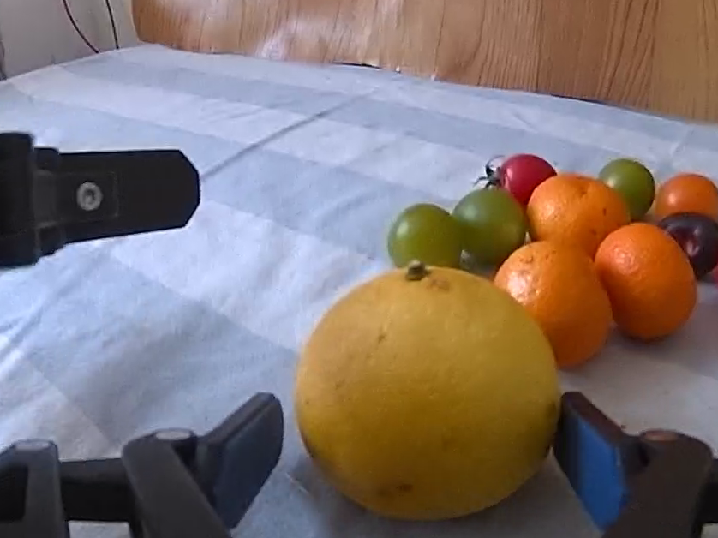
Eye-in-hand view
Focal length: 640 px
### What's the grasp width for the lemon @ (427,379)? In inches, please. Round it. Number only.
2

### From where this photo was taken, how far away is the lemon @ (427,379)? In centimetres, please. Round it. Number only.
12

